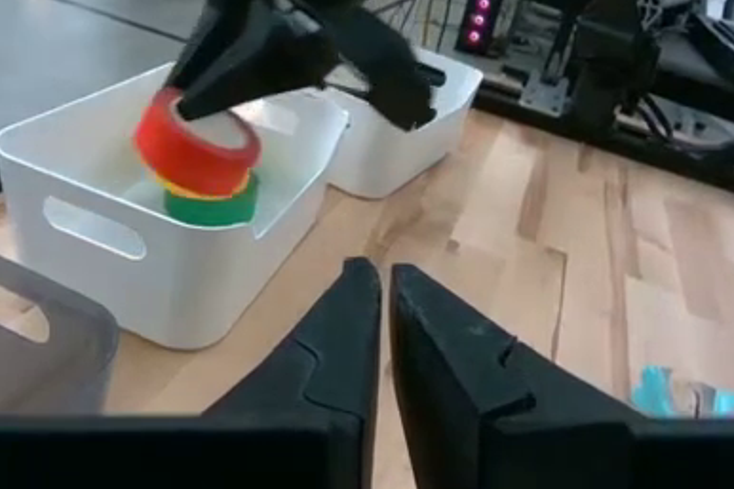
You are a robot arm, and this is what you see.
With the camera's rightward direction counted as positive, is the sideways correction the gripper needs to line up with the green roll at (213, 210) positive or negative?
Negative.
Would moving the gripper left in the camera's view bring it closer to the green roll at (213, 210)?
Yes.
